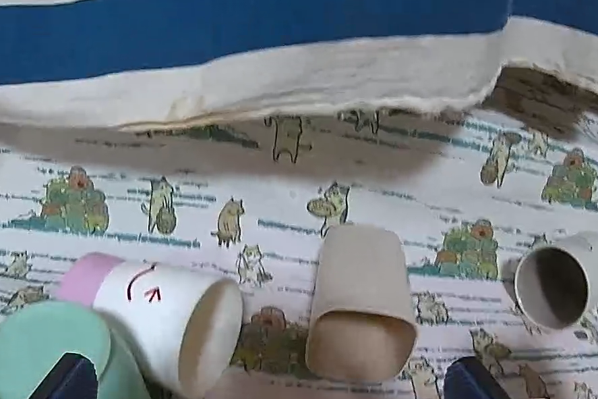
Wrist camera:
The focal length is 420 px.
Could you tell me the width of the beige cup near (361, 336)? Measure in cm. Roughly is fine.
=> Around 6 centimeters.
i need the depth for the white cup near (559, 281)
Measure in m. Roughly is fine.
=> Around 0.35 meters.
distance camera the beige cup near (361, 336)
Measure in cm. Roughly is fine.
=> Around 30 centimeters.
